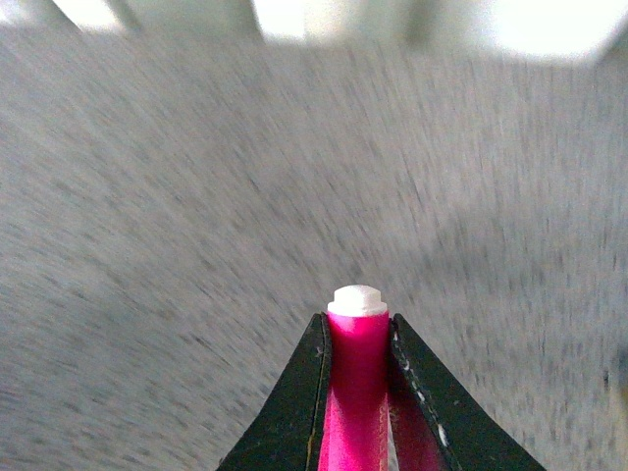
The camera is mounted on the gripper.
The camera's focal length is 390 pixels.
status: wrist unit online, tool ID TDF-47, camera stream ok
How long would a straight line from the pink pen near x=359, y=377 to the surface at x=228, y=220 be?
approx. 11.4 cm

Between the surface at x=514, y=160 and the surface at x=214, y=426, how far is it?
approx. 17.2 cm

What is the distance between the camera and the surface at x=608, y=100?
approx. 18.2 cm

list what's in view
pink pen-like object, dark gripper fingers, grey surface, blurry pale shapes

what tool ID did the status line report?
TDF-47

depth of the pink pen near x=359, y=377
approx. 8.6 cm

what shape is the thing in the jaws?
It's a slim, elongated cylinder with a blunt end.

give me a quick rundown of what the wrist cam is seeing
A bright pink, pen-like object with a white tip is held between two dark gripper fingers. Behind it is a blurry, speckled grey surface, with out-of-focus pale shapes along the top edge.

